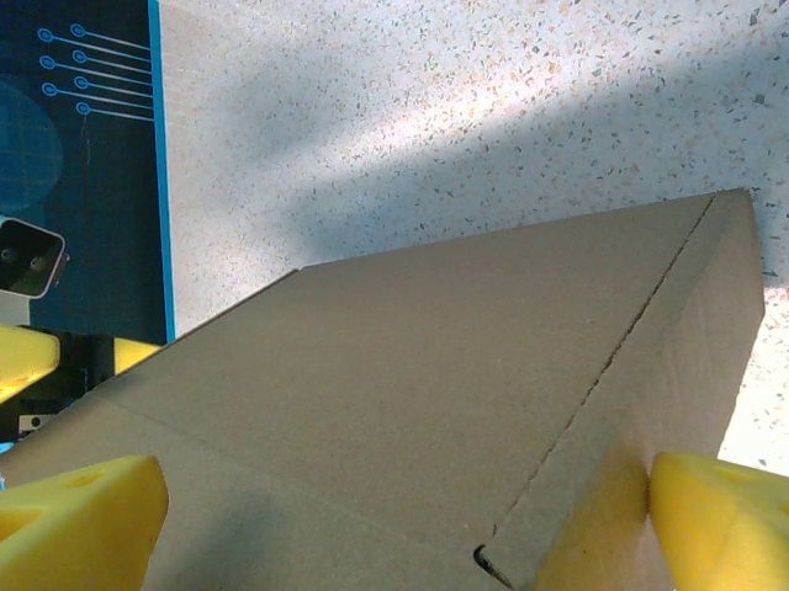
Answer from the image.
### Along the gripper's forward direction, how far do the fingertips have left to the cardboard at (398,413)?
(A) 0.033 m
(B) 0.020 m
(B)

